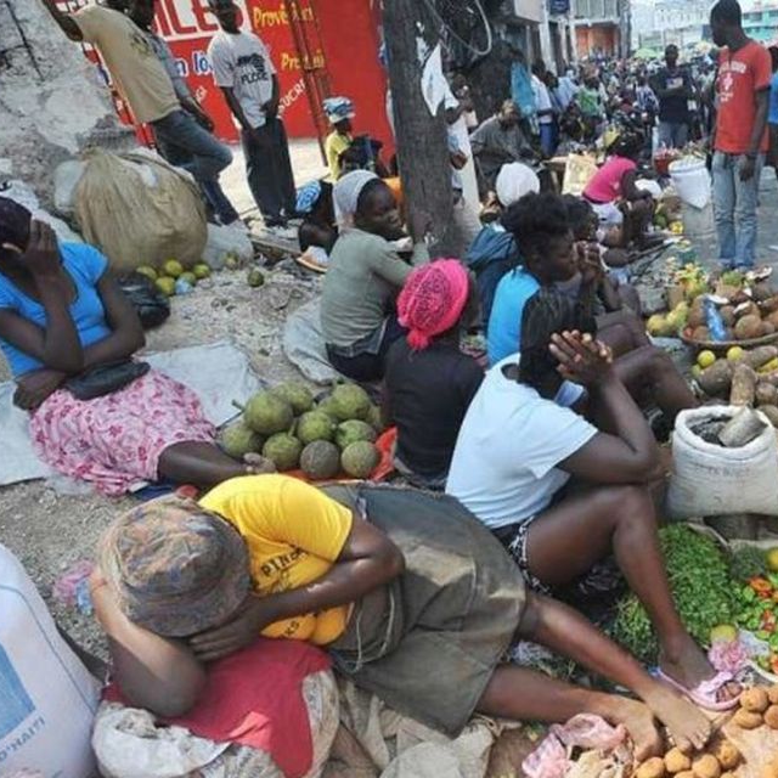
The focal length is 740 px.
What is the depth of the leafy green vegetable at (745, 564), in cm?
279.9
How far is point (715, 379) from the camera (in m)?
3.762
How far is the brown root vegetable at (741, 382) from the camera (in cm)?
354.1
